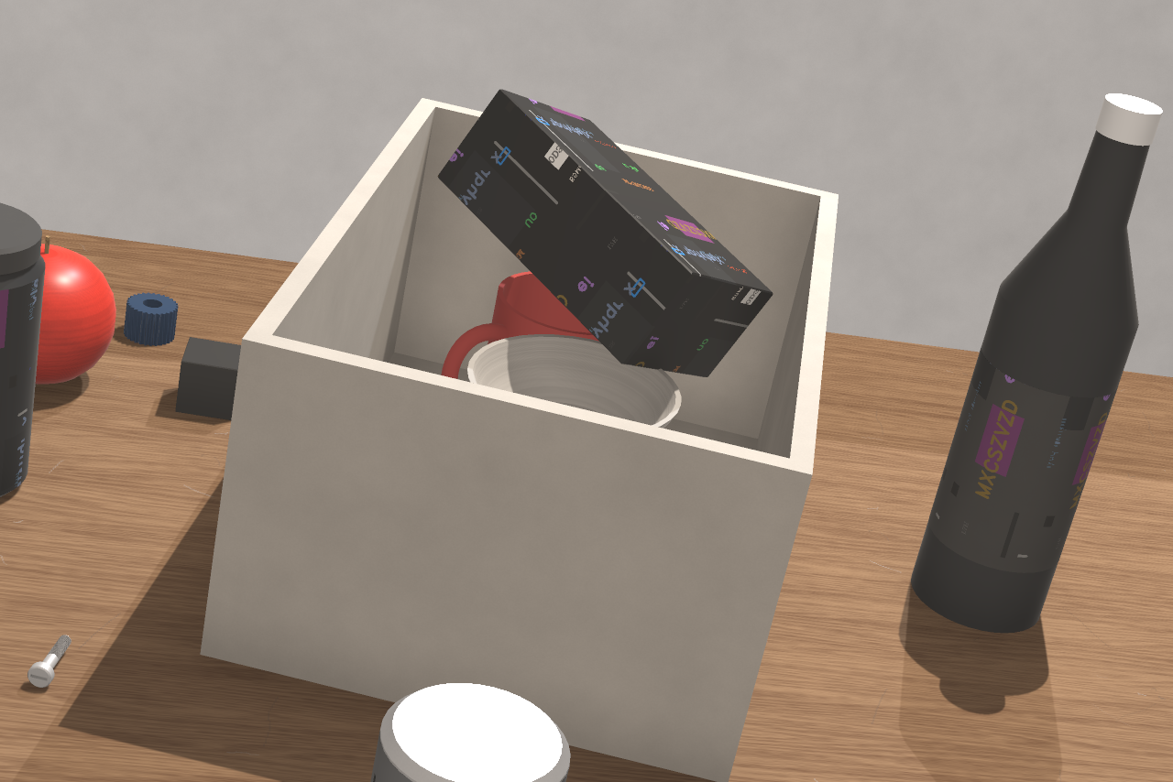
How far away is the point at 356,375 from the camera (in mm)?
925

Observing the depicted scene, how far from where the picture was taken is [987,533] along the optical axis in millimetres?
1139

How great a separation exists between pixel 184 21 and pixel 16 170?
0.164 metres

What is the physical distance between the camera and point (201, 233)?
4.927 ft

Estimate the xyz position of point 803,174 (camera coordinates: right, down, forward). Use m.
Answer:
(0.160, -0.160, 1.533)

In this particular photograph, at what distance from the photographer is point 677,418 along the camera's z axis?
51.99 inches

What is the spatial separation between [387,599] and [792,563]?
304 mm

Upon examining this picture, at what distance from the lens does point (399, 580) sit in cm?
96.6

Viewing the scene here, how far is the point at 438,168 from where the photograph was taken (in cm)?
127.4

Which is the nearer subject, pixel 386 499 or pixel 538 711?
pixel 538 711

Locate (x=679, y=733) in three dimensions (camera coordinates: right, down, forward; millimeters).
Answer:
(44, 161, 979)

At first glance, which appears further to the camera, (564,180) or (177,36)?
(177,36)

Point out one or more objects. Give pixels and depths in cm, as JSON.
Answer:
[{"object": "gear", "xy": [150, 319], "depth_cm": 127.1}, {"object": "cube", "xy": [208, 378], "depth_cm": 120.0}]

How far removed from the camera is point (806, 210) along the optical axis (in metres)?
1.252

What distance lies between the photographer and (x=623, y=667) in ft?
3.176

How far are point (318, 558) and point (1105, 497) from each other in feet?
1.960

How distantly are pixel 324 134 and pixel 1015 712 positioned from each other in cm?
66.5

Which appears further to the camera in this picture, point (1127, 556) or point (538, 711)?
point (1127, 556)
